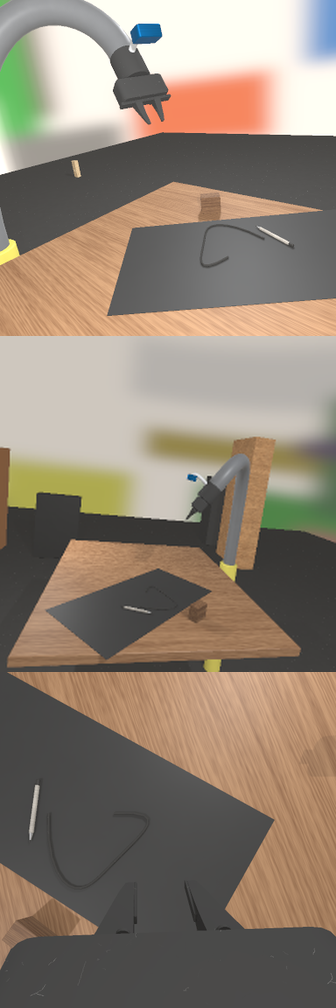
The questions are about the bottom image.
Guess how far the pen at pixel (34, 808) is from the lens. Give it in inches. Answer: It's roughly 17.5 inches from the lens.
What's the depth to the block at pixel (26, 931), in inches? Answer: Roughly 14.7 inches.
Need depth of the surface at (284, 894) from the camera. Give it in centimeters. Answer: The depth is 44.6 centimeters.
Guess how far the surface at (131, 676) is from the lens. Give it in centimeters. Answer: That's 49.5 centimeters.
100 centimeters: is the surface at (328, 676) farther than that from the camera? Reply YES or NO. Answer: NO
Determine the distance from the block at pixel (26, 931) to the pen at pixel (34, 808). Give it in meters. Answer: Around 0.196 meters, point to point.
